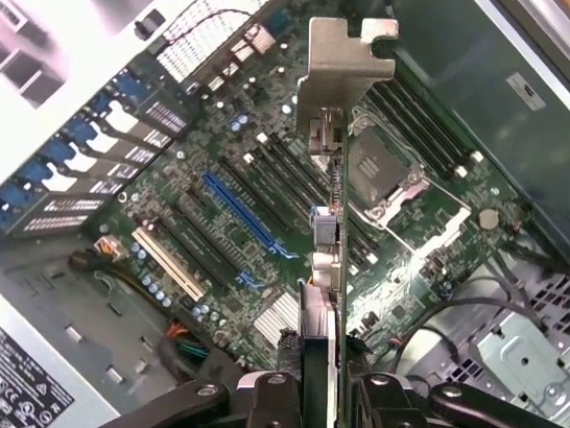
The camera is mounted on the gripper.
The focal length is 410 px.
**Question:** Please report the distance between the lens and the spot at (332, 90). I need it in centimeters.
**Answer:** 12.3cm

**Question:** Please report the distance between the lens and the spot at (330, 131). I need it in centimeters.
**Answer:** 14.0cm

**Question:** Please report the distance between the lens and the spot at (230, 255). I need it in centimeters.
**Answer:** 38.9cm

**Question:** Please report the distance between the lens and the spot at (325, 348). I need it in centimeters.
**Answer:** 13.1cm

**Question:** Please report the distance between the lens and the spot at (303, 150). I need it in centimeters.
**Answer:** 38.6cm

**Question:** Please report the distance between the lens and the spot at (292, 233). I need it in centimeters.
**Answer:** 38.8cm

